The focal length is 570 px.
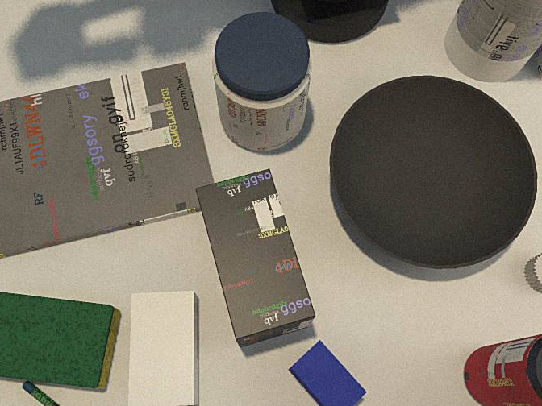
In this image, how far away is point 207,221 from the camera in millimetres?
460

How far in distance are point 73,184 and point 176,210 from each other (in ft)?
0.331

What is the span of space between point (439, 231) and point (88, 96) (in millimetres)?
366

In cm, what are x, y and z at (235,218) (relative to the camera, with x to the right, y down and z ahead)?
(-2.8, 1.3, 46.1)

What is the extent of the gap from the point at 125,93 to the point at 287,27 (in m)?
0.188

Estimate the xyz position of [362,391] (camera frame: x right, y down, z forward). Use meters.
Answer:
(0.072, 0.149, 0.452)

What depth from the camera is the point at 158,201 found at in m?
0.538

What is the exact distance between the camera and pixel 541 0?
0.471 meters

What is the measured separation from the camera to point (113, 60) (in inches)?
23.52

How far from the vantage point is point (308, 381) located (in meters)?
0.454

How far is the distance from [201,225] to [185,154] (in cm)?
7.1

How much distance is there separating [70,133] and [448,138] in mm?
371

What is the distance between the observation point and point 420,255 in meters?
0.511

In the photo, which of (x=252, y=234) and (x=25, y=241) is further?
(x=25, y=241)

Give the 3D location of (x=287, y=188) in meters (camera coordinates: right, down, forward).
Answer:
(0.016, -0.014, 0.555)

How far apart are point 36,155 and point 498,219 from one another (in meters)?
0.438

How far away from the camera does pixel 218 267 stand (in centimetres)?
44.8

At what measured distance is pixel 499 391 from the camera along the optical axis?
1.414ft

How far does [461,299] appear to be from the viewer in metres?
0.524
